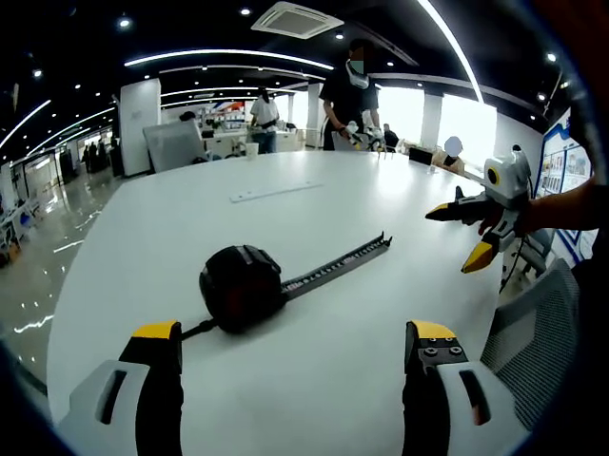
> Please report the distance between the lens and pixel (397, 157).
The depth is 1.600m.
> depth from camera for pixel (245, 174)
It's about 0.750m away.
> So which is further, pixel (391, 94) or pixel (350, 262)?
Pixel (391, 94) is the more distant one.
> depth check: pixel (142, 249) vs pixel (151, 300), which is farther
Pixel (142, 249) is the more distant one.
> How far away does pixel (391, 287) sit from the point where this was shot?
Approximately 0.272m.
